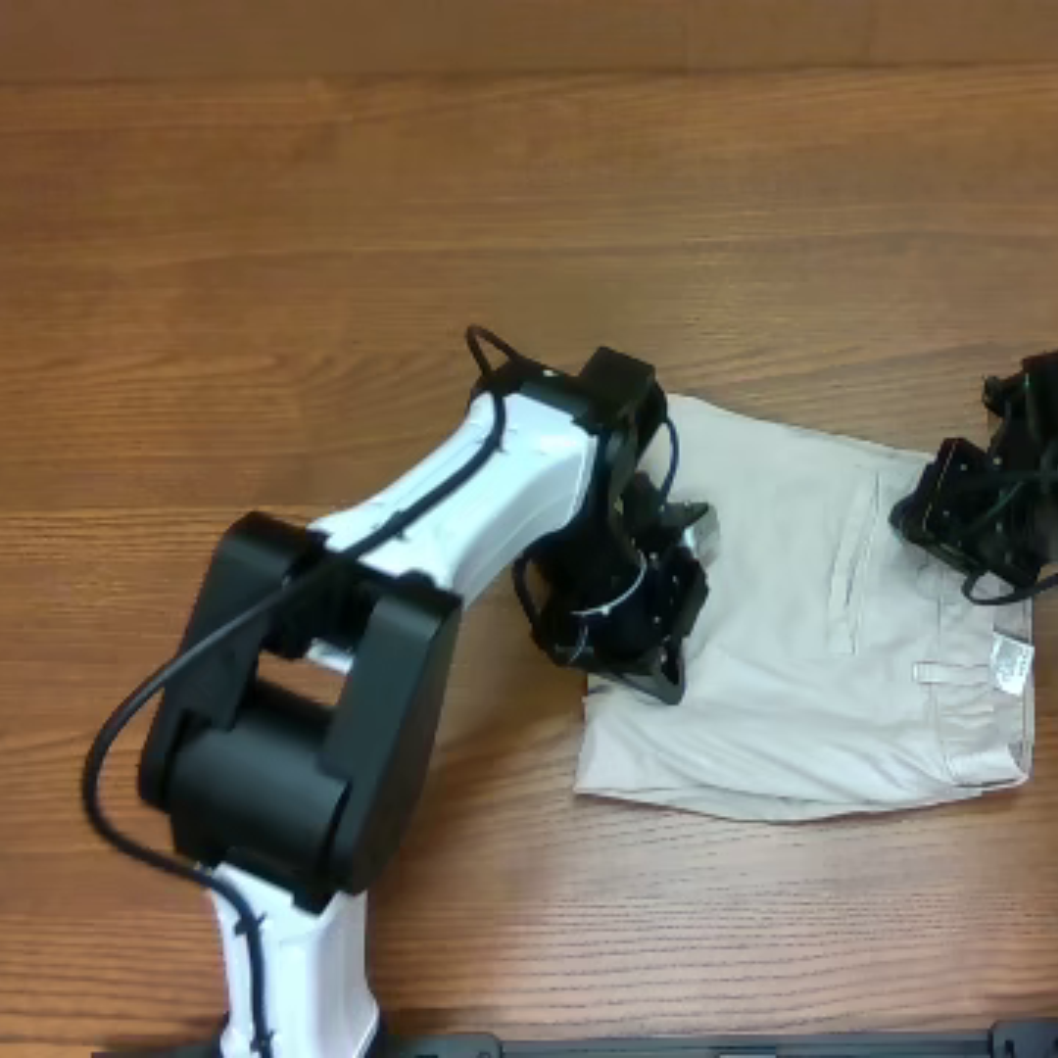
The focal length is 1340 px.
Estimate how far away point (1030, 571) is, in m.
0.867
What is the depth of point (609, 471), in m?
0.692
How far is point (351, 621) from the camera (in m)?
0.527
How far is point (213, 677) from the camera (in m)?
0.498
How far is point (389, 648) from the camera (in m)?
0.488
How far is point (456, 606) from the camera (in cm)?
49.1
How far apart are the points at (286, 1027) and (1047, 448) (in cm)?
49.9
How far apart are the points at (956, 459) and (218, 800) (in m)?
0.502
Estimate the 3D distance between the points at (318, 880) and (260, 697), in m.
0.072
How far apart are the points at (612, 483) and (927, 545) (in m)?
0.241
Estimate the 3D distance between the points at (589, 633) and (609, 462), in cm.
14.9
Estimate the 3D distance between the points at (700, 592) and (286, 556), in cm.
35.2
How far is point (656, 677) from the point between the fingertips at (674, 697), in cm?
5.8
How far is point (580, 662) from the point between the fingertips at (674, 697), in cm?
8.9
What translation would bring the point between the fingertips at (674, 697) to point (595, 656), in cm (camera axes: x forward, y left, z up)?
-7.2, 4.7, 3.4
